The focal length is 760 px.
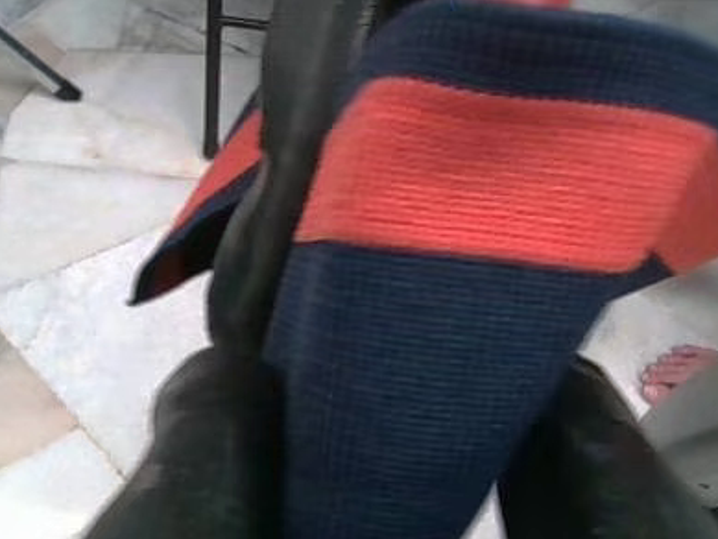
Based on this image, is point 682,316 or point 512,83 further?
point 682,316

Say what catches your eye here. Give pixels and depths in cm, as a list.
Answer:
- red-striped collar [499, 168]: 6.4 cm

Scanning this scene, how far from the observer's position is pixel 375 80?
0.224 feet

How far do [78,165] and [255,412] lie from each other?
41.22 inches

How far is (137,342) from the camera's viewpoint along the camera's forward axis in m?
0.90

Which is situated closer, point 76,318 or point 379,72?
point 379,72

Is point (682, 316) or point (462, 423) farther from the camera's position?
point (682, 316)

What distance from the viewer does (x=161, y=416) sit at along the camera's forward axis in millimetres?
79

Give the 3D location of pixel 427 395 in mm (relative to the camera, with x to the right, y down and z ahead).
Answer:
(6, 11, 66)

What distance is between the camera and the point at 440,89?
63 mm

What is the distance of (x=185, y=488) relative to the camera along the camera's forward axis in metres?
0.07

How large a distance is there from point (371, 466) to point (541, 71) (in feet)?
0.12

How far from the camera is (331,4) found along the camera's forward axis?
0.11 meters

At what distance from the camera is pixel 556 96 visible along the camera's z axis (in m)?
0.06

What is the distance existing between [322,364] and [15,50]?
1.12m

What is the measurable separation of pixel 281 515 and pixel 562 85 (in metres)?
0.05

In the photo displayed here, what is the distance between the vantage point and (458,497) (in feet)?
0.23

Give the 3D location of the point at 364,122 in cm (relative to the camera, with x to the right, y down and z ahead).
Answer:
(0.1, -1.3, 6.8)
